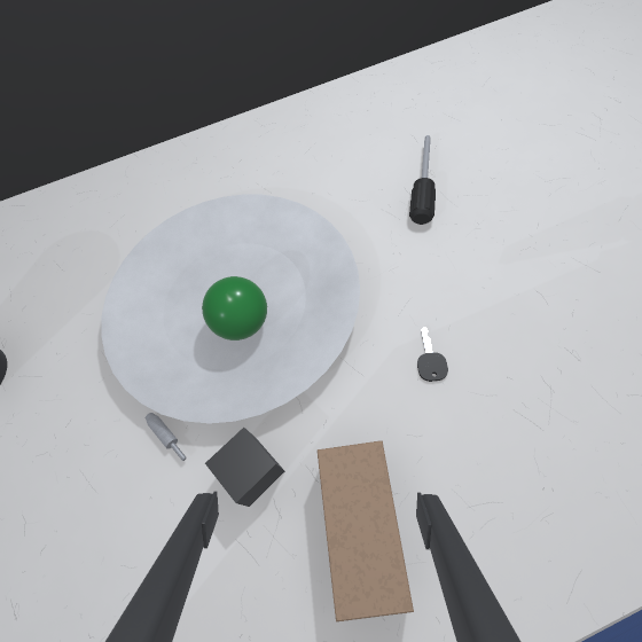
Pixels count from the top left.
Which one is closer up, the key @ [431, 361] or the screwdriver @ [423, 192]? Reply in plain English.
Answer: The key is nearer.
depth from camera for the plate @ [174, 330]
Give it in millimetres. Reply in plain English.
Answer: Somewhere near 404 mm.
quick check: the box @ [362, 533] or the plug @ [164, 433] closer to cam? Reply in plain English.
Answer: Closer: the box
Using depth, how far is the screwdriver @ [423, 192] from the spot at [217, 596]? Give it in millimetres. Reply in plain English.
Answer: They're about 393 mm apart.
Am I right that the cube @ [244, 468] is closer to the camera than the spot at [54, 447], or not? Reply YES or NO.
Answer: YES.
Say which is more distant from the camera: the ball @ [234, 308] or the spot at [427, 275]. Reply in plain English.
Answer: the spot at [427, 275]
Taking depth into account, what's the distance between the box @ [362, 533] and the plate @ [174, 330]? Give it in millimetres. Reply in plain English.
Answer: 248 mm
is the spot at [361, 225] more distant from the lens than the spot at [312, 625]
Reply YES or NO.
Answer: YES.
